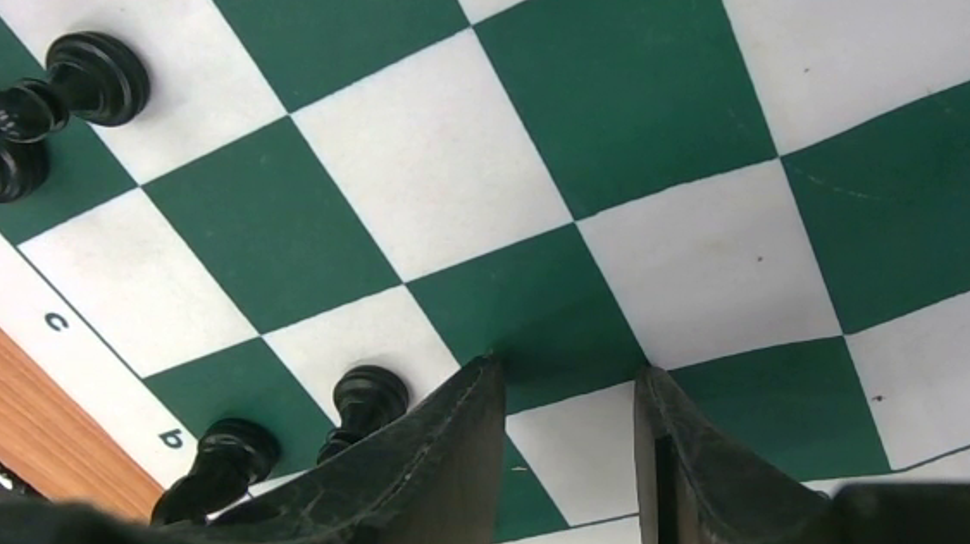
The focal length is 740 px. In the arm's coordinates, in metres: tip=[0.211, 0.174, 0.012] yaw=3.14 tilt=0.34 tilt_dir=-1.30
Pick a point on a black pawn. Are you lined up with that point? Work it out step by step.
Black pawn: at (93, 88)
Where the gripper would land: (567, 371)
Offset right in the picture: about -0.075 m
Offset up in the picture: about 0.060 m
Picture right, in the arm's axes = (cos(yaw), sin(yaw)) = (cos(3.14), sin(3.14)) = (-1.000, 0.002)
Picture up, in the arm's axes = (-sin(yaw), cos(yaw)) = (-0.002, -1.000)
Move = offset right * picture right + offset up * picture up = -0.075 * (-1.000, 0.002) + 0.060 * (-0.002, -1.000) = (0.075, -0.060) m
Target = tip + move = (0.211, 0.174) + (0.075, -0.060) = (0.286, 0.114) m
Length of the move = sqrt(0.075^2 + (-0.060)^2) = 0.096 m
Lined up (within 0.02 m)? 0.096 >= 0.02, so no
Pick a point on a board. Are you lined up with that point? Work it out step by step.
Board: at (853, 145)
Where the gripper would land: (567, 371)
Offset right in the picture: about 0.048 m
Offset up in the picture: about 0.051 m
Picture right, in the arm's axes = (cos(yaw), sin(yaw)) = (cos(3.14), sin(3.14)) = (-1.000, 0.002)
Picture up, in the arm's axes = (-sin(yaw), cos(yaw)) = (-0.002, -1.000)
Move = offset right * picture right + offset up * picture up = 0.048 * (-1.000, 0.002) + 0.051 * (-0.002, -1.000) = (-0.048, -0.051) m
Target = tip + move = (0.211, 0.174) + (-0.048, -0.051) = (0.163, 0.123) m
Length of the move = sqrt((-0.048)^2 + (-0.051)^2) = 0.070 m
Lined up (within 0.02 m)? 0.070 >= 0.02, so no
